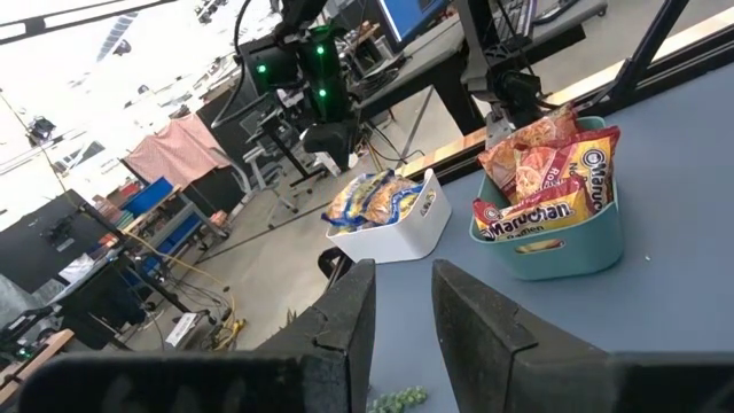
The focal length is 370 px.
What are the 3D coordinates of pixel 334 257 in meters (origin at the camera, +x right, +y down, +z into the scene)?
(-0.070, 0.092, 0.720)

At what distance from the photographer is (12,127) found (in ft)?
13.606

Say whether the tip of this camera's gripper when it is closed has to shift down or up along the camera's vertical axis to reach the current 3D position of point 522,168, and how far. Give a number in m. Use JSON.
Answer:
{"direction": "up", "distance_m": 0.069}

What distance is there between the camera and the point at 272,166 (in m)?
4.757

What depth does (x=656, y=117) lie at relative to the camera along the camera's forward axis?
1.655 feet

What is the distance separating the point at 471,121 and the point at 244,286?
2.877 meters

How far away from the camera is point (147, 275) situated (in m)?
3.095

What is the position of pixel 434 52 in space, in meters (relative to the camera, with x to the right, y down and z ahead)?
(0.185, -0.459, 1.077)

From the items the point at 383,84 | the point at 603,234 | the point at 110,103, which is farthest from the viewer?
the point at 110,103

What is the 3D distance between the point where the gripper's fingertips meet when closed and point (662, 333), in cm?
30.5

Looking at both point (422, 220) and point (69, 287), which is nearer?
point (422, 220)

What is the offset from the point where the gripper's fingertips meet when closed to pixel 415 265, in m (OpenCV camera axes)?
(0.060, 0.067, 0.470)

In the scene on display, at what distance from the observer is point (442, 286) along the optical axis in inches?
3.66

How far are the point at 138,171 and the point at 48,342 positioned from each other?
129.04 inches

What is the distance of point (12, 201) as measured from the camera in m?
3.994

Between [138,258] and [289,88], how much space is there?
120.42 inches

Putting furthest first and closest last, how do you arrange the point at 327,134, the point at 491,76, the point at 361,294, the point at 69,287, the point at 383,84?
the point at 69,287 → the point at 383,84 → the point at 491,76 → the point at 327,134 → the point at 361,294

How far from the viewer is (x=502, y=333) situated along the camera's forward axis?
0.064 metres

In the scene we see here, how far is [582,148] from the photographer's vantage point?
0.403 meters

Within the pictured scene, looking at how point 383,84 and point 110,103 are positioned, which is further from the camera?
point 110,103

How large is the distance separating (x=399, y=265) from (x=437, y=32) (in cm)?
98.6

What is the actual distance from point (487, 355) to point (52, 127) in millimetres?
5866

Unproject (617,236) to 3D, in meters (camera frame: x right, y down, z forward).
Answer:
(0.237, 0.026, 0.353)

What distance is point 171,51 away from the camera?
15.918 ft

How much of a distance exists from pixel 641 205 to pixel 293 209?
401.6cm

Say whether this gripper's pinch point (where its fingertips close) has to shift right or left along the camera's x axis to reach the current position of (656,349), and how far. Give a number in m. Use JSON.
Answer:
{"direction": "right", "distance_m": 0.216}
